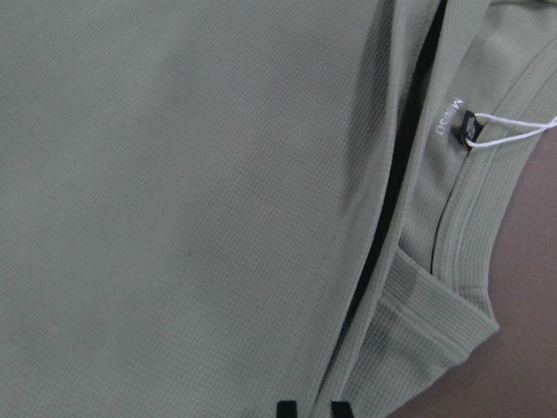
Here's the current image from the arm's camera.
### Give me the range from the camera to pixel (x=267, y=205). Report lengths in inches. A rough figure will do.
8 in

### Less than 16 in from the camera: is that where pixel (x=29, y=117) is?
yes

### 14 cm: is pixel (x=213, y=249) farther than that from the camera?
yes

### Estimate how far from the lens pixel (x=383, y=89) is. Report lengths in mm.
203 mm

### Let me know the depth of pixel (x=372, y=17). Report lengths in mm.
209 mm

